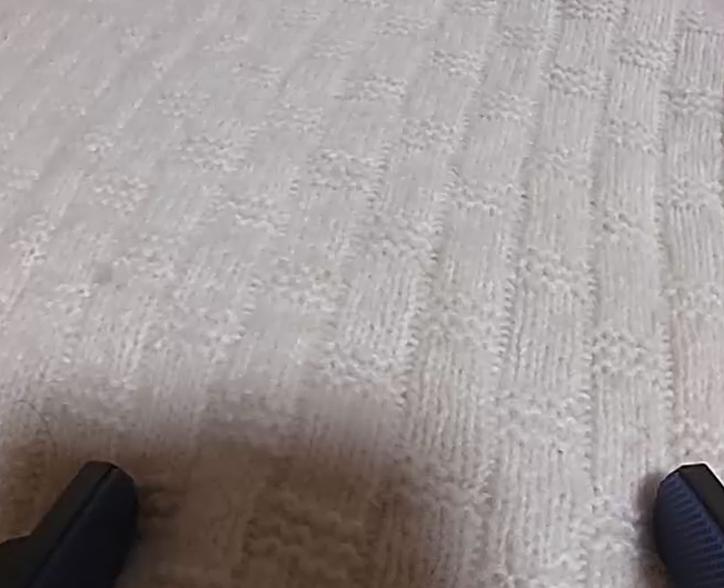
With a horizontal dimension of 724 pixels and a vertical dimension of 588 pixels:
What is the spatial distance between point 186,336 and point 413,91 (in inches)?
3.80

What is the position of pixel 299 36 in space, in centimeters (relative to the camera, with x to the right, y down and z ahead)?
(-2.0, -8.2, 20.6)

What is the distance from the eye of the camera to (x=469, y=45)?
199 millimetres

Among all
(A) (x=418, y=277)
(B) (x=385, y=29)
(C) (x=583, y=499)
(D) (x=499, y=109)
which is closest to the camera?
(C) (x=583, y=499)

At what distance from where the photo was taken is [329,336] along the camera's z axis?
135 mm

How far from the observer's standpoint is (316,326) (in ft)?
0.447

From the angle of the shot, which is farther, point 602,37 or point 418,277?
point 602,37

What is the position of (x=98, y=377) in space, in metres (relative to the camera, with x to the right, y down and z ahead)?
(-0.052, 0.017, 0.128)

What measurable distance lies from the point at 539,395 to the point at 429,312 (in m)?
0.028

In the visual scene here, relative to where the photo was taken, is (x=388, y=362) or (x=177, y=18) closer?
(x=388, y=362)

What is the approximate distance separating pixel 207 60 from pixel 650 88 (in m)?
0.133

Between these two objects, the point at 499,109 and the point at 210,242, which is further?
the point at 499,109

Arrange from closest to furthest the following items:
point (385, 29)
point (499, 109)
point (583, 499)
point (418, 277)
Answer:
point (583, 499) < point (418, 277) < point (499, 109) < point (385, 29)

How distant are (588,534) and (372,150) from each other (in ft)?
0.345

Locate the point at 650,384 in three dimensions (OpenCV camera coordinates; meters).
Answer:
(0.056, 0.018, 0.125)

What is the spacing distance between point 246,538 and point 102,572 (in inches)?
0.99

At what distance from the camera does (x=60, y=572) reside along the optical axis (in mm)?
84

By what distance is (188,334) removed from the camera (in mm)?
135

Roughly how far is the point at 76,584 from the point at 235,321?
0.209ft

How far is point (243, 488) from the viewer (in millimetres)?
115

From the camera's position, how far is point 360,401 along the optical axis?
12.5 cm

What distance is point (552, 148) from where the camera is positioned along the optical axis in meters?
0.167

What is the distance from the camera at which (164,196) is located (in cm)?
16.0
